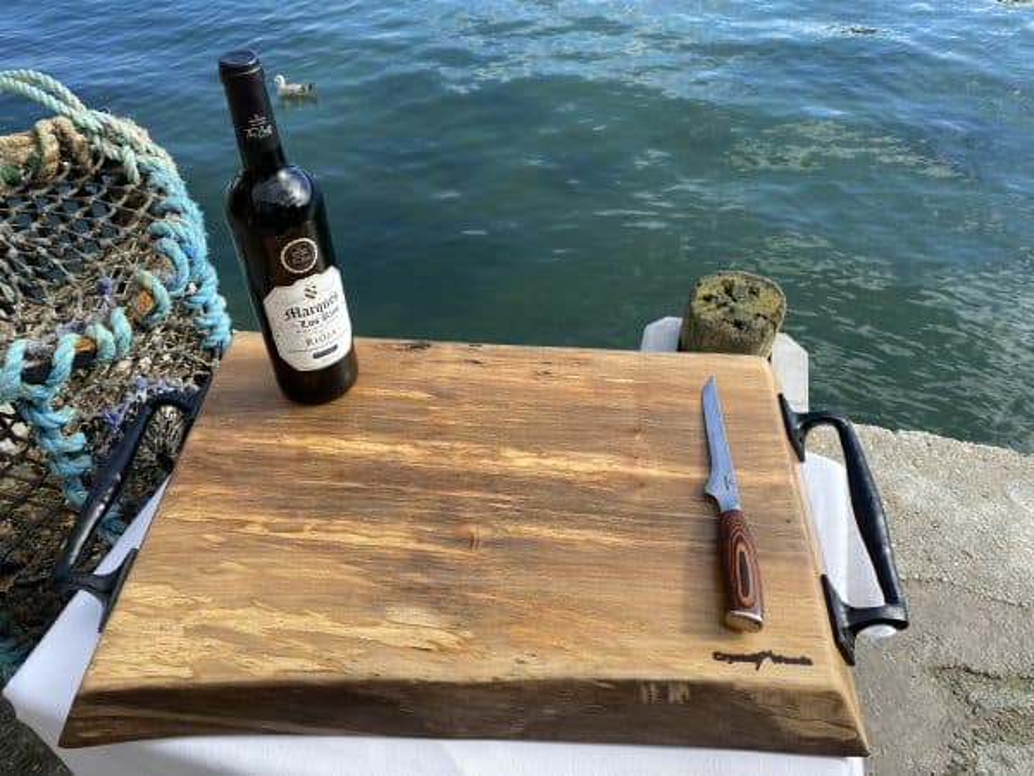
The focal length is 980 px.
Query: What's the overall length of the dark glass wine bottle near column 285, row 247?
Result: around 26.9 centimetres
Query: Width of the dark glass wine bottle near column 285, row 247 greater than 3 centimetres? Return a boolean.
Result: true
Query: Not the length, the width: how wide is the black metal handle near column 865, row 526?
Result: Best guess: 6.2 centimetres.
